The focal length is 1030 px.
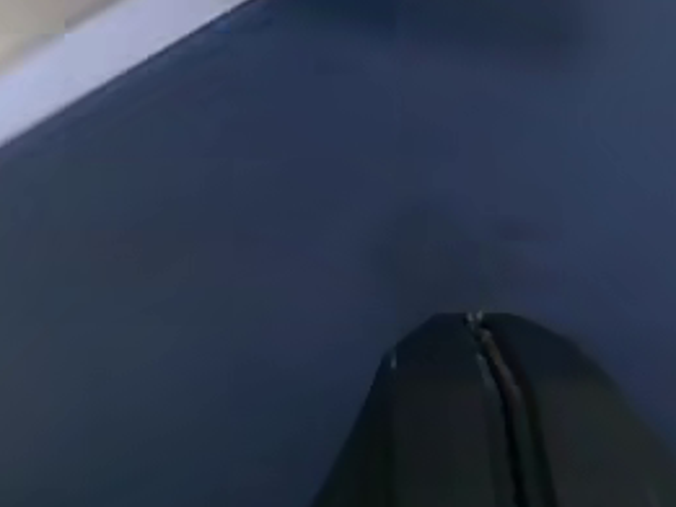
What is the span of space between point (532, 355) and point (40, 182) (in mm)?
56

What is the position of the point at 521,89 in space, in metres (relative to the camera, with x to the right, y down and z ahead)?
(0.020, -0.018, 0.112)

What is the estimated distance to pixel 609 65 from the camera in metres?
0.11

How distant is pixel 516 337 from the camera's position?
0.09 m

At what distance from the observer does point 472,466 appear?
0.07 metres

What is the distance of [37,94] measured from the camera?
0.11 metres

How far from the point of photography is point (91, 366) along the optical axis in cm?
10.1

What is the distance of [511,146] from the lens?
109 mm

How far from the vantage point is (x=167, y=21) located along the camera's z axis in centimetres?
11.7

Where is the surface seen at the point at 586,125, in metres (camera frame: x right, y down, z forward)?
(0.027, -0.014, 0.110)

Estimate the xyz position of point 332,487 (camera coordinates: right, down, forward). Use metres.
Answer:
(0.000, 0.017, 0.072)

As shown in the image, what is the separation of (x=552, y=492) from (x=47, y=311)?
2.31 inches

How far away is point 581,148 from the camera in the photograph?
0.11 m

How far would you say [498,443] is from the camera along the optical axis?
0.235 feet
